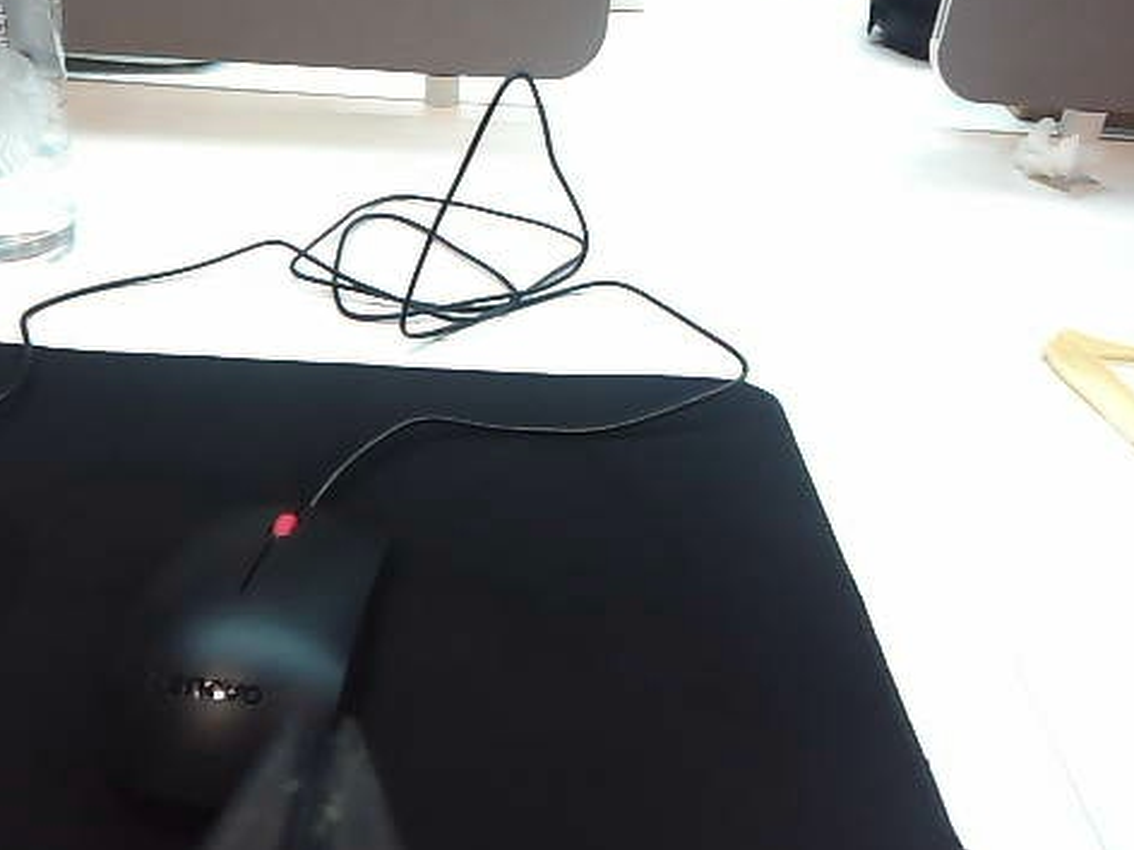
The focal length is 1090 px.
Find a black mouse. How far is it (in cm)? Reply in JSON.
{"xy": [246, 627], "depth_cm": 26.9}
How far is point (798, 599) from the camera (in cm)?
32.3
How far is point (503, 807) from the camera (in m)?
0.259
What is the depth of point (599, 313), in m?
0.479
